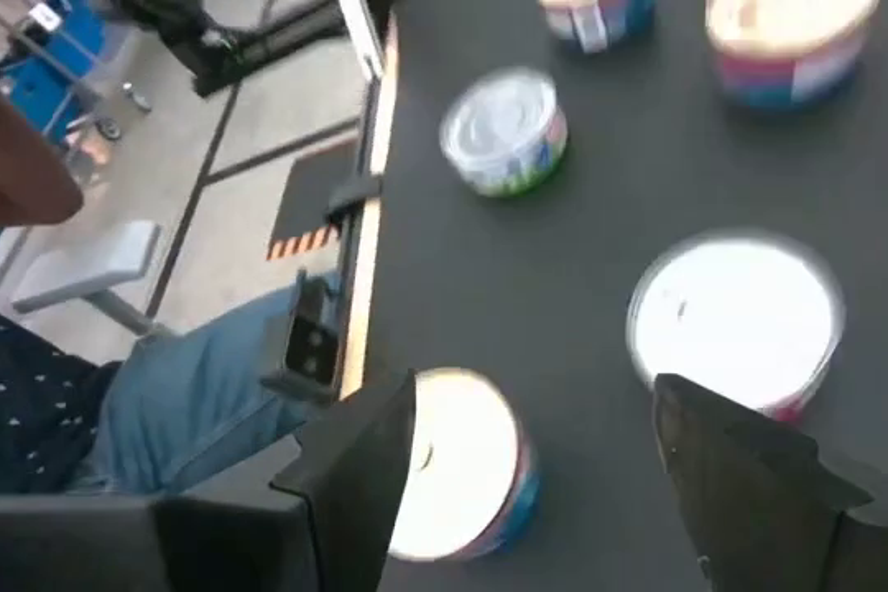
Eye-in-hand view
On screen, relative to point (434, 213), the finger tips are lower.
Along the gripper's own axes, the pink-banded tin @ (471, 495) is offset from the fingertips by 0.018 m left, 0.107 m down and 0.092 m forward.
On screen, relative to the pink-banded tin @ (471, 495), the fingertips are higher.
